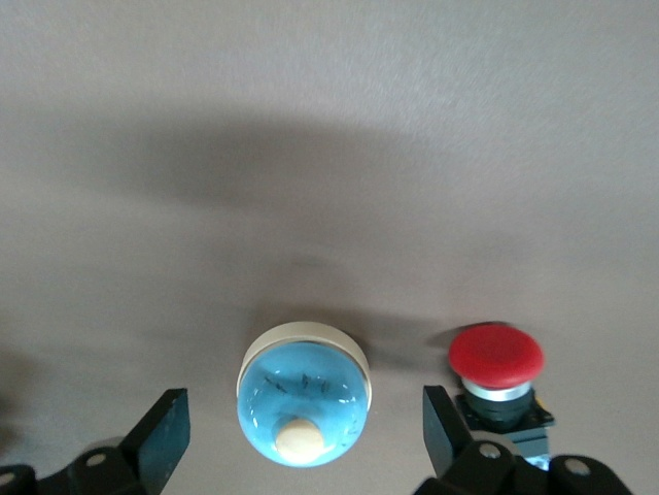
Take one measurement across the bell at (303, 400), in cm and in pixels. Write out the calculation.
Physical size ≈ 6.1 cm
Edge pixels: (303, 321), (303, 467)
Size in the image = 467 - 321 = 146 px
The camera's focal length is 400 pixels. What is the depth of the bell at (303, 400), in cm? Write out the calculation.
Depth = focal length · physical size / size in the image = 400 · 6.1 / 146 = 16.7 cm
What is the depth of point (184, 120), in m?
0.158
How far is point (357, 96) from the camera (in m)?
0.155
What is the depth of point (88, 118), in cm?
15.7
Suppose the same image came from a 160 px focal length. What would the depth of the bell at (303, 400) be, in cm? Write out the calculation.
Depth = focal length · physical size / size in the image = 160 · 6.1 / 146 = 6.7 cm
